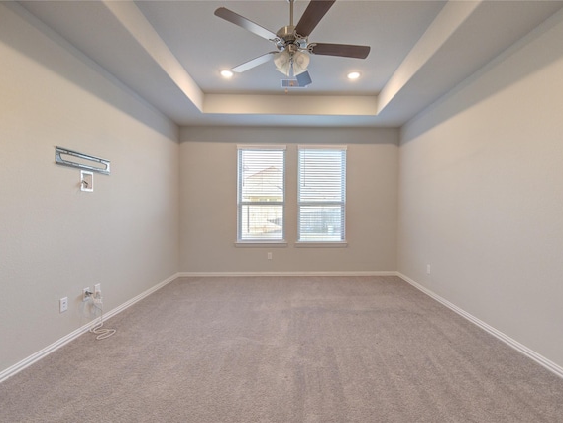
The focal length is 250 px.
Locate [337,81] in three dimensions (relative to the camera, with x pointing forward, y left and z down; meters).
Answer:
(3.28, -0.75, -1.71)

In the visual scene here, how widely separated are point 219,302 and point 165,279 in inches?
50.1

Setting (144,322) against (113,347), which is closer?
(113,347)

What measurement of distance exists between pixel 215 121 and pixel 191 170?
0.91 meters

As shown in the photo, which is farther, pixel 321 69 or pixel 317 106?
pixel 317 106

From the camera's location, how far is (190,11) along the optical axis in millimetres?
2166

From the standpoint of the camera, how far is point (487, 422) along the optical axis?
1294 mm

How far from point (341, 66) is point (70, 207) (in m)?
3.09

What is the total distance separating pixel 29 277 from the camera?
1900mm

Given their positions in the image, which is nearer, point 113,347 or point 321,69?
point 113,347

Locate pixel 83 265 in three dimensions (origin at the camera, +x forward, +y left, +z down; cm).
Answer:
(238, 181, 49)

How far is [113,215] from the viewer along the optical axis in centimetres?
277

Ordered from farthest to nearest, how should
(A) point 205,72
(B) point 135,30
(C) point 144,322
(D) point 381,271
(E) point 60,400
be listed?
(D) point 381,271 > (A) point 205,72 > (C) point 144,322 > (B) point 135,30 > (E) point 60,400

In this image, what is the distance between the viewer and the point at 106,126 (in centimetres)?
265

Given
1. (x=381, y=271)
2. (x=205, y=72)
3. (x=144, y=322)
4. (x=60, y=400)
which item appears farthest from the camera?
(x=381, y=271)

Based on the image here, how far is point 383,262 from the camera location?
4.27m

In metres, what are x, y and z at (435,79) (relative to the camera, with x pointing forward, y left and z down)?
(2.63, -1.67, -1.42)

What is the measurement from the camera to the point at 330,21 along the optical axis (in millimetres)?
2240

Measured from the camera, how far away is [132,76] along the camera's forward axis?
272 cm

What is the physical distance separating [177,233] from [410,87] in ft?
13.1

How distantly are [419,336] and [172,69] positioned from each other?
3.66 m

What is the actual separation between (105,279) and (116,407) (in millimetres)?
1516

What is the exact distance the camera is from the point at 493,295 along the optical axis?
2221 millimetres
